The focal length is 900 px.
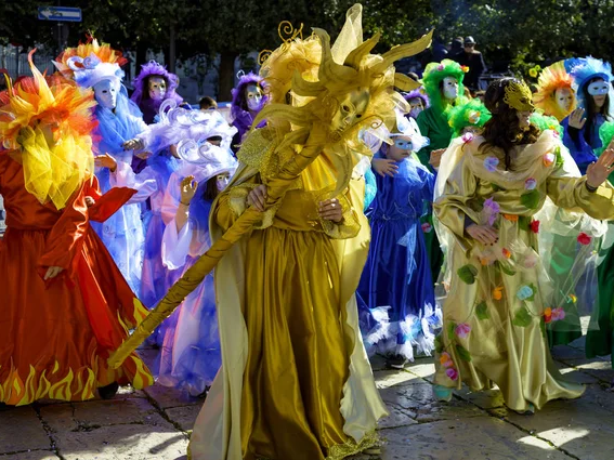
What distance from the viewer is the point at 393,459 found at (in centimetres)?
428

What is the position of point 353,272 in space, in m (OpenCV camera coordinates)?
(0.21, 0.19, 4.17)

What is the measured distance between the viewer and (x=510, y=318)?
4852mm

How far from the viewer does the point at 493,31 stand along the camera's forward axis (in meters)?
21.3

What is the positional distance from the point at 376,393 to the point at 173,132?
9.40 feet

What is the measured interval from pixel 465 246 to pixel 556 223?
0.88m

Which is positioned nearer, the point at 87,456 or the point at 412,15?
the point at 87,456

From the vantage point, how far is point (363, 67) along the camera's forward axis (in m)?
3.55

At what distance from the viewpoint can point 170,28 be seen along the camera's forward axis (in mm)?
19332

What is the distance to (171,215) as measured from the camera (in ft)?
18.2

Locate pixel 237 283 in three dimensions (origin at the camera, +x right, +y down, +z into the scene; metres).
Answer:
(-0.31, 0.24, 4.11)

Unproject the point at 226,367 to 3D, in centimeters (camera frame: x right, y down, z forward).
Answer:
(-35, 61, 399)

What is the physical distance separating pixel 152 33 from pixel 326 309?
16.5 metres

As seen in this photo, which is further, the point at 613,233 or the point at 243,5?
the point at 243,5

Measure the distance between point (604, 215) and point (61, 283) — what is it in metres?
2.89

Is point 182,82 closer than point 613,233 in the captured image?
No

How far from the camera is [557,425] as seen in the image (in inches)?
186

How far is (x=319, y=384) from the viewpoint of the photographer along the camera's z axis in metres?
4.11

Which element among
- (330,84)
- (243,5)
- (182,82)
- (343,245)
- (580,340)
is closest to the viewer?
(330,84)

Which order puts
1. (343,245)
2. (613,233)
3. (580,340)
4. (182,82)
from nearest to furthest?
1. (343,245)
2. (613,233)
3. (580,340)
4. (182,82)

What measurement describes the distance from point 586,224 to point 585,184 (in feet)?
2.89

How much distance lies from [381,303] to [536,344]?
144 cm

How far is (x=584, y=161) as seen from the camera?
7306 mm
